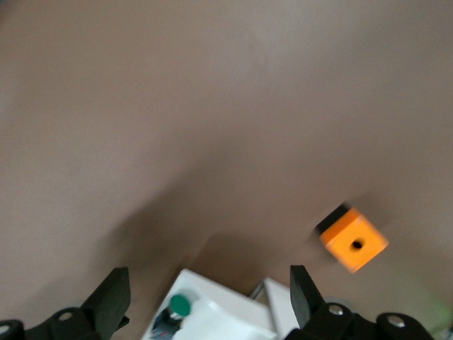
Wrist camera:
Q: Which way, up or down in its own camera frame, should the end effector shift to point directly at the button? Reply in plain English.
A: Down in the wrist-cam view.
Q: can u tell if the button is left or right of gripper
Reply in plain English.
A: That's left.
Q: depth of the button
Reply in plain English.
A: The camera is 18.4 inches from the button.
